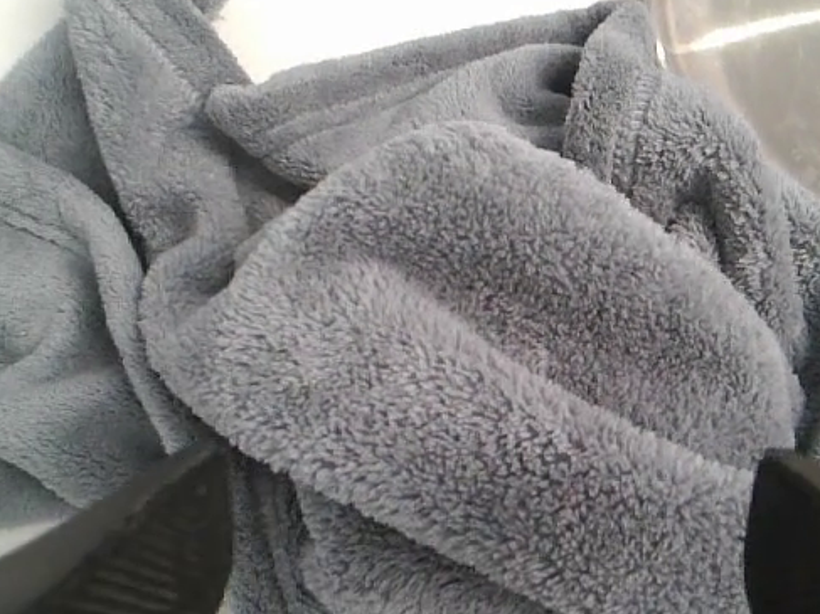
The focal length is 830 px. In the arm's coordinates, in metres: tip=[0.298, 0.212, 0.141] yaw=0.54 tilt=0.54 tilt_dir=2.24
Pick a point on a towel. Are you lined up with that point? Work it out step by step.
Towel: at (497, 301)
Going straight down, the gripper lands at: (498, 529)
Offset right in the image ~ -0.002 m
Offset up in the image ~ 0.050 m
Image right, in the arm's axes = (cos(yaw), sin(yaw)) = (cos(0.54), sin(0.54)) = (0.858, 0.514)
Image up, in the arm's axes = (-sin(yaw), cos(yaw)) = (-0.514, 0.858)
Move = offset right * image right + offset up * image up = -0.002 * (0.858, 0.514) + 0.050 * (-0.514, 0.858) = (-0.027, 0.042) m
Target = tip + move = (0.298, 0.212) + (-0.027, 0.042) = (0.271, 0.254) m
Distance to move = sqrt((-0.027)**2 + 0.042**2) = 0.050 m
Lined up (within 0.02 m)? 0.050 >= 0.02, so no
